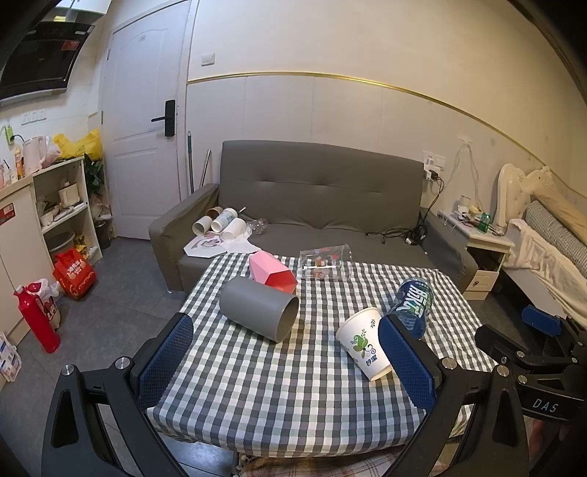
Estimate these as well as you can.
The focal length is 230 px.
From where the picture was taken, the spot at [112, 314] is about 90.5 cm away.
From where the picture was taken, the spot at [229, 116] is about 112.6 cm away.
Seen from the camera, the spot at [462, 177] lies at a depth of 108.6 cm.
